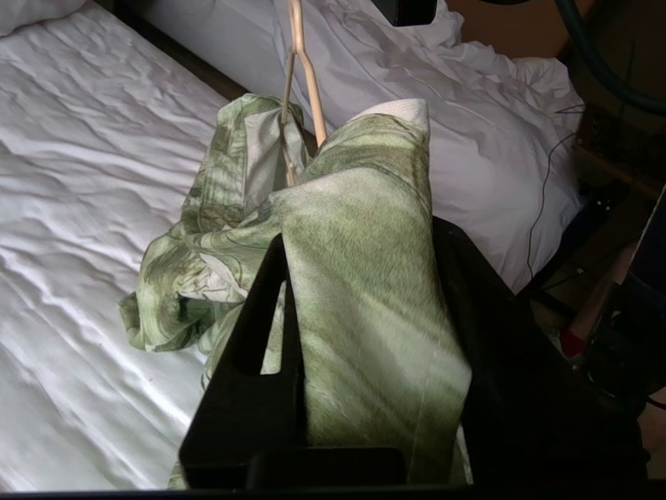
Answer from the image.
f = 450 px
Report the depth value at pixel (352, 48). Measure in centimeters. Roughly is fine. 135 centimeters
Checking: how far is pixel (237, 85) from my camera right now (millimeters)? 1645 millimeters
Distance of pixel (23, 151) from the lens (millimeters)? 609 millimeters
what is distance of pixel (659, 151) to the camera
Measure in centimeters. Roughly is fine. 119 centimeters
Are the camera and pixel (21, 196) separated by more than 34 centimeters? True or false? True
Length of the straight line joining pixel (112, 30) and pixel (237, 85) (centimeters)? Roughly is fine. 70 centimeters
